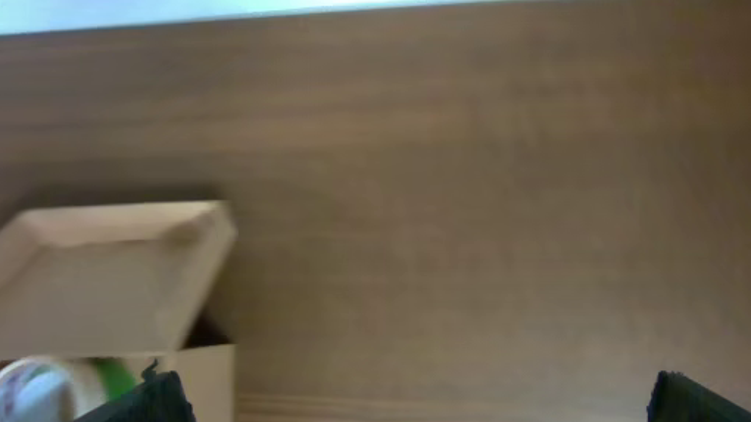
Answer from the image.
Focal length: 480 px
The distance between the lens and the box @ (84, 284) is 411 mm.
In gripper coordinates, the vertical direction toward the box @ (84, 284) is down.
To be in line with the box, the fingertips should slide 295 mm to the left.
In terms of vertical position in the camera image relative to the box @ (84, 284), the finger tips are further down.
